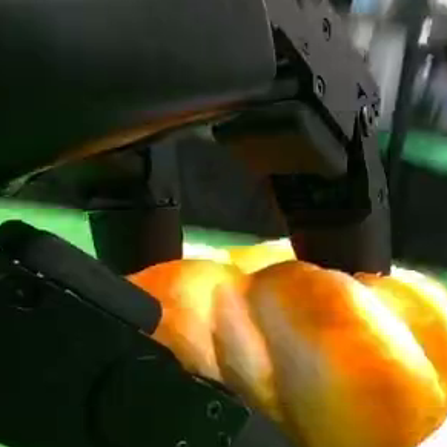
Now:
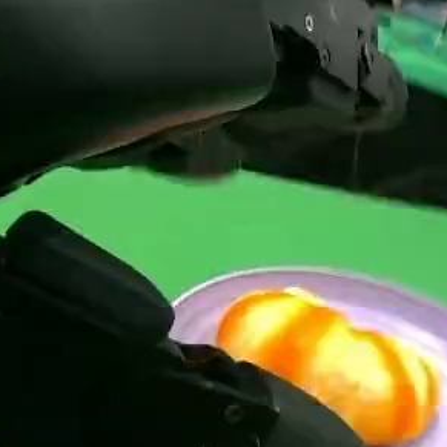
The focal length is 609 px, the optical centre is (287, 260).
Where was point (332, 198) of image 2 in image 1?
out of view
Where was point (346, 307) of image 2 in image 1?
out of view
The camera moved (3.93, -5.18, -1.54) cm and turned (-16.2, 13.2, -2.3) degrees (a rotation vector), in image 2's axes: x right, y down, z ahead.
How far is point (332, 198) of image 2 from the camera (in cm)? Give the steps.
Match in image 1: out of view, so can't triangulate
Depth ≈ 56.0 cm
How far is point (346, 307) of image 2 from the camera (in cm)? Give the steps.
Match in image 1: out of view, so can't triangulate
Depth ≈ 35.0 cm
